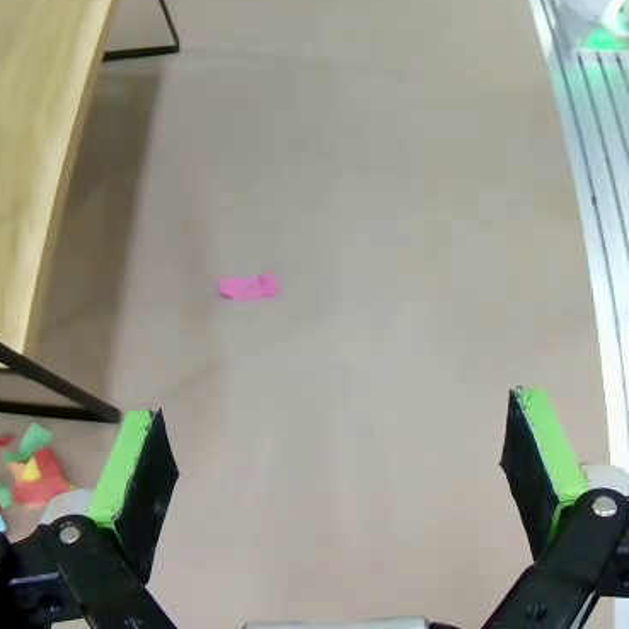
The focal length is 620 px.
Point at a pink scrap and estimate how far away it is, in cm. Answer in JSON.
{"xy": [263, 287], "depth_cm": 52.1}
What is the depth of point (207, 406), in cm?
47.8
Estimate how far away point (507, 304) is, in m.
0.489
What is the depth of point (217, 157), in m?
0.587
